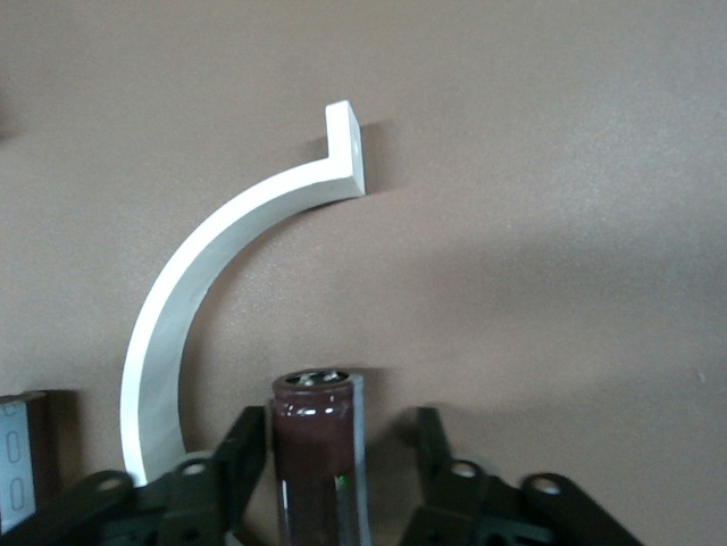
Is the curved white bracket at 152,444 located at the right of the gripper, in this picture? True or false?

False.

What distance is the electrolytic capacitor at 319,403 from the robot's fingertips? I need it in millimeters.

51 millimeters.

